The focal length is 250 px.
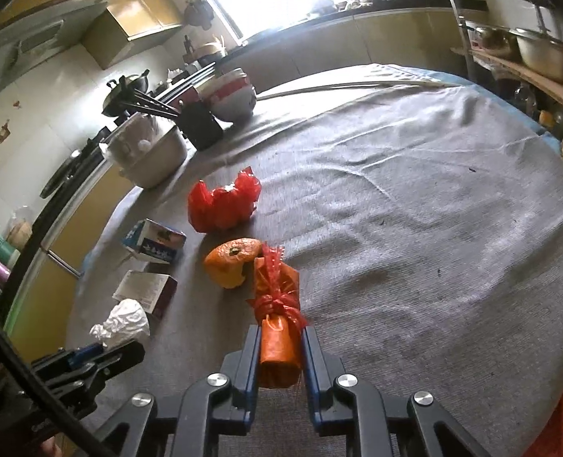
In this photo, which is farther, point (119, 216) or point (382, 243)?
point (119, 216)

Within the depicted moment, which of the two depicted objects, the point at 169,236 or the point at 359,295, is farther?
the point at 169,236

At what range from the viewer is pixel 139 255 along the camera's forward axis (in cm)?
25.1

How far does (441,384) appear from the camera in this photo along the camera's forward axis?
95 mm

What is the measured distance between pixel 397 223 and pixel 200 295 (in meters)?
0.18

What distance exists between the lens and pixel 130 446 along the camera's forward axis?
1.41 inches

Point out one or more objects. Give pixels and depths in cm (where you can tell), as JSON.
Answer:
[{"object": "red bag", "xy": [553, 440]}, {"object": "tissue", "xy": [125, 319], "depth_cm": 16.0}]

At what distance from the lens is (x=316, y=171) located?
27.2 cm

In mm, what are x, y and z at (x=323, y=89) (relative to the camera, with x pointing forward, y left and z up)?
(480, -90, 303)

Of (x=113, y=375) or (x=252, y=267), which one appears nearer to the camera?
(x=113, y=375)

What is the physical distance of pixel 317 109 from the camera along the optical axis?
0.40 meters

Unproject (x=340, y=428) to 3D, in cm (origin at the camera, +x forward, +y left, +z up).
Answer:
(5.6, -1.8, -5.9)

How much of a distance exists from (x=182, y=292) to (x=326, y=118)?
1.028 ft

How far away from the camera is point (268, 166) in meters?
0.33

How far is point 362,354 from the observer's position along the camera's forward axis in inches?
5.09

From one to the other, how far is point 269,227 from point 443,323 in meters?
0.17

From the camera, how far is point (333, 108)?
1.238 ft

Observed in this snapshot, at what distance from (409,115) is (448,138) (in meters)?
0.08
